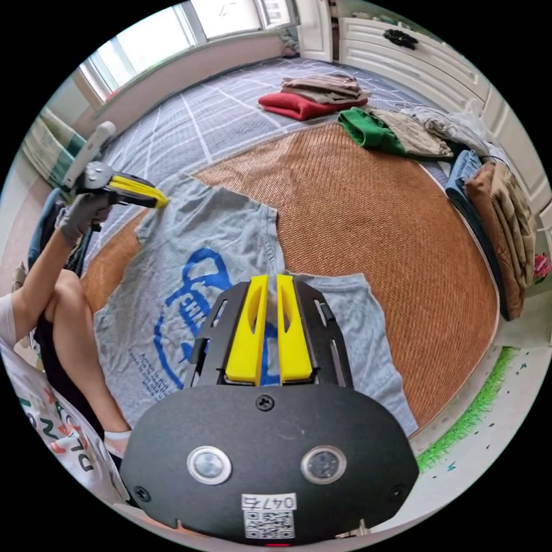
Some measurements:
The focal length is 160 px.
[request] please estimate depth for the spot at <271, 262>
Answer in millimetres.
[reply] About 223 millimetres from the camera.
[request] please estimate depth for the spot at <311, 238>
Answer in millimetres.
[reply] About 230 millimetres from the camera.
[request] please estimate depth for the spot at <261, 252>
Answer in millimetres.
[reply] About 228 millimetres from the camera.
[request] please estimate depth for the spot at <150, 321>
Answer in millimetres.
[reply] About 226 millimetres from the camera.
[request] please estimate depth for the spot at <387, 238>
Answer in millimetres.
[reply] About 218 millimetres from the camera.
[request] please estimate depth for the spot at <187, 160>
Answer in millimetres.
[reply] About 312 millimetres from the camera.
